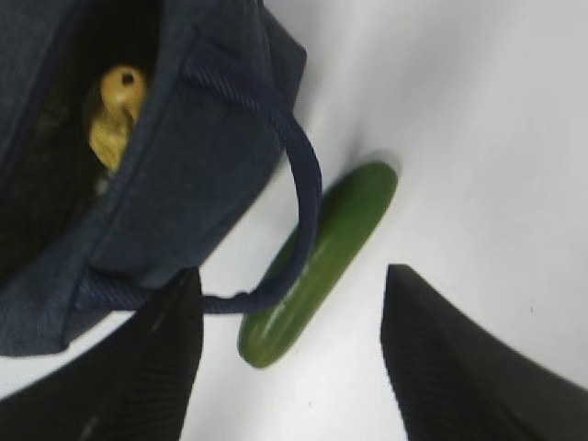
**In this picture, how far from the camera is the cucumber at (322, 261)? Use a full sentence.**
Seen from the camera, the cucumber at (322, 261) lies at a depth of 315mm.

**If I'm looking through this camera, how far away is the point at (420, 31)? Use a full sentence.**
The depth at the point at (420, 31) is 348mm.

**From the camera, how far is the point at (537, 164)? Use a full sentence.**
In this image, the depth of the point at (537, 164) is roughly 330mm.

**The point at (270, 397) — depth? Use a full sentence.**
The point at (270, 397) sits 355mm from the camera.

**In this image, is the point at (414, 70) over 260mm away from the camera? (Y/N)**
Y

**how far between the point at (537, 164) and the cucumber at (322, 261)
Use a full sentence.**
The actual distance between the point at (537, 164) and the cucumber at (322, 261) is close to 172mm.

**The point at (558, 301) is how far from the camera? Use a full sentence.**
From where the picture was taken, the point at (558, 301) is about 326mm away.

